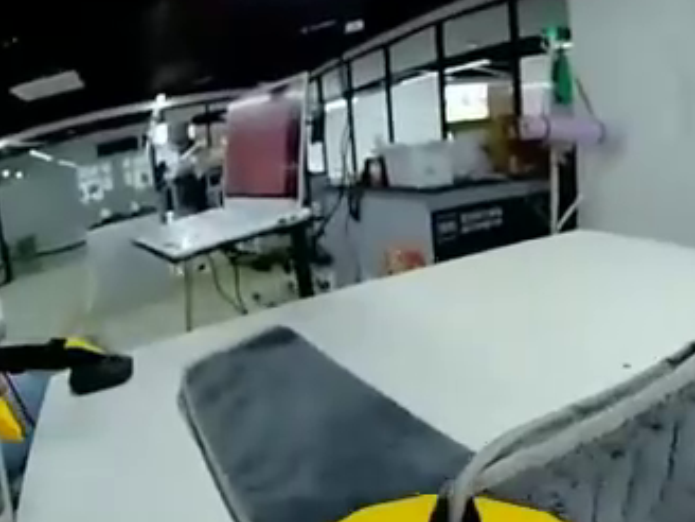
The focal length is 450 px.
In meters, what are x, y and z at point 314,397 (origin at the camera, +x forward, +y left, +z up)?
(0.384, 0.032, -0.119)

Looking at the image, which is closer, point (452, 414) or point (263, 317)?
point (452, 414)

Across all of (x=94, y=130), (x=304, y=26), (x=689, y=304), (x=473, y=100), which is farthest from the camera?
(x=94, y=130)

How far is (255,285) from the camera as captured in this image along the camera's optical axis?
352.7cm

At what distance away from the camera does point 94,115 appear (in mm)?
5328

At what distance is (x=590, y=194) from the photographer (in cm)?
260.6

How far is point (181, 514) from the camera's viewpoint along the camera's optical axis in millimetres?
282

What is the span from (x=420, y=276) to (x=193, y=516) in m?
0.590

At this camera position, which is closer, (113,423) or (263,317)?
(113,423)

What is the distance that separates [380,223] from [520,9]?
2562 mm

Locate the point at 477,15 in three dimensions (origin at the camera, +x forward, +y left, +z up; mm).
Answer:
(3845, -1155, 2457)

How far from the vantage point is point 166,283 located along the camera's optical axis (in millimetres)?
3638

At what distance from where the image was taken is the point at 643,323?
47.7 centimetres

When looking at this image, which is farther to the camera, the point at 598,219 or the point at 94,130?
the point at 94,130

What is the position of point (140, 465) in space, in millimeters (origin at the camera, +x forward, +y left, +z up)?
(344, 195, -174)

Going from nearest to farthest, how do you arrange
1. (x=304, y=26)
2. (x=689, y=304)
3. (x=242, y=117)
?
(x=689, y=304) → (x=304, y=26) → (x=242, y=117)

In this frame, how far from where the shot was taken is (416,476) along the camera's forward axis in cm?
25.1

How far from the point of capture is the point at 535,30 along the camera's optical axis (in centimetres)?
332.0

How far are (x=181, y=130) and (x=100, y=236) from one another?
117.95 inches

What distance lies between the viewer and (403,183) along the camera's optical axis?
243.8cm

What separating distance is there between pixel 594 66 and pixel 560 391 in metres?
2.758

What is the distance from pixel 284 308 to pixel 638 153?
2.506 meters

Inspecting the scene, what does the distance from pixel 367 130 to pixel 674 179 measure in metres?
4.289
